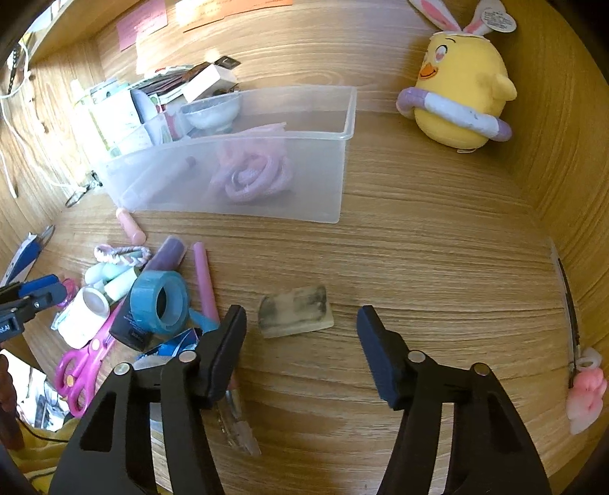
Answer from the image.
> I need the depth offset of pixel (184, 318) relative to pixel (193, 352), please. I need it in m. A rough figure will do.
0.05 meters
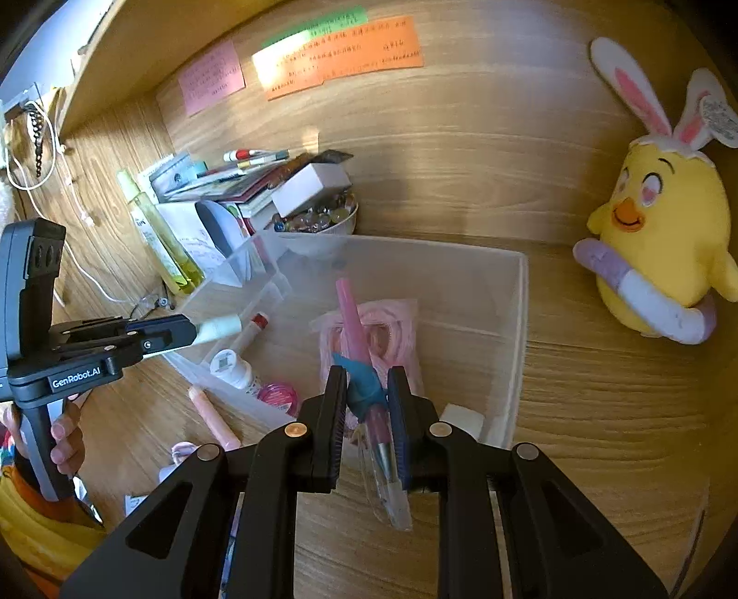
> I need the depth offset of pixel (496, 246) relative to pixel (346, 508), please. I need it in m. A rough figure will do.
0.16 meters
